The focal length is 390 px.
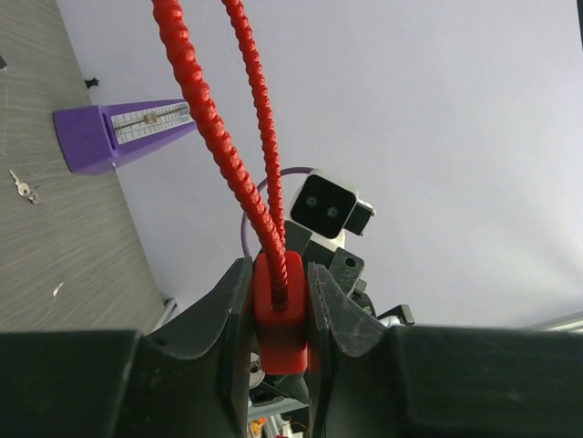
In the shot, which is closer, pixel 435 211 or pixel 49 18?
pixel 49 18

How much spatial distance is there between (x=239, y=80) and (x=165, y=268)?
402 mm

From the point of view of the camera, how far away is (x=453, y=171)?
80.9cm

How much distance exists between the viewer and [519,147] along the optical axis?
31.82 inches

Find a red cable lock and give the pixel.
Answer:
[281, 310]

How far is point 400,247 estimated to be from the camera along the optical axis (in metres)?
0.832

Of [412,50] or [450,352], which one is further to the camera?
[412,50]

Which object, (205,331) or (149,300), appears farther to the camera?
(149,300)

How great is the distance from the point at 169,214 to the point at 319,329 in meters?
0.741

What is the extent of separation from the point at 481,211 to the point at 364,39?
423mm

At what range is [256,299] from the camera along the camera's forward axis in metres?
0.120

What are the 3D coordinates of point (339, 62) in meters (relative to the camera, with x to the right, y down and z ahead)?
(0.091, -0.299, 0.754)

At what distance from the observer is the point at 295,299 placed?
12.1 cm

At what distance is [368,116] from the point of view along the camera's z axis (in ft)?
2.550

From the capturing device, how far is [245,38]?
111mm

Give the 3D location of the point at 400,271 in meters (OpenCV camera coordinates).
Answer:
(0.231, 0.112, 0.842)

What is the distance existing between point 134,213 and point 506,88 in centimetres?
78.2

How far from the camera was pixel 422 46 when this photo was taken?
758 millimetres
